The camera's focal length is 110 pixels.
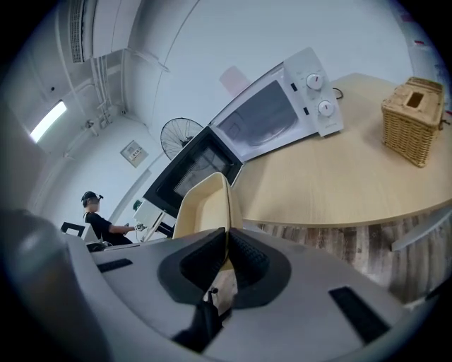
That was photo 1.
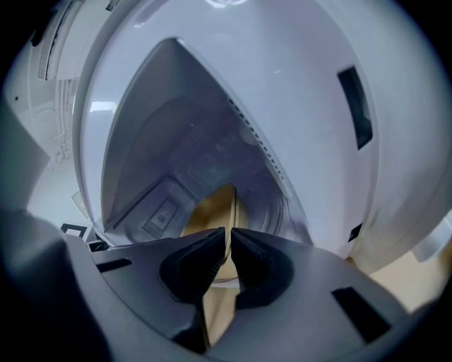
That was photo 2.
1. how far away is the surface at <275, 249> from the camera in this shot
6.1 cm
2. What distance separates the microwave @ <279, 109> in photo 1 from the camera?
30.5 cm
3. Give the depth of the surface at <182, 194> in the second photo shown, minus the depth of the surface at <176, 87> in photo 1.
-90.2 cm
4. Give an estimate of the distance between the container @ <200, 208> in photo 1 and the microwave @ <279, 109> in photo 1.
39.3 cm
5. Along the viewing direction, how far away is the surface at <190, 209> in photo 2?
36.8 cm
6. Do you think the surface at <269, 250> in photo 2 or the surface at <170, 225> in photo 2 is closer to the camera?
the surface at <269, 250> in photo 2
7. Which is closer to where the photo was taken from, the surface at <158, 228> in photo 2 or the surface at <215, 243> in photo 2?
the surface at <215, 243> in photo 2
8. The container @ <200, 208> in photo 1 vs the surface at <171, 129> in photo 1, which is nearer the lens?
the container @ <200, 208> in photo 1
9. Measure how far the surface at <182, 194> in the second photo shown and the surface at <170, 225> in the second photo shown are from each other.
12.5 cm
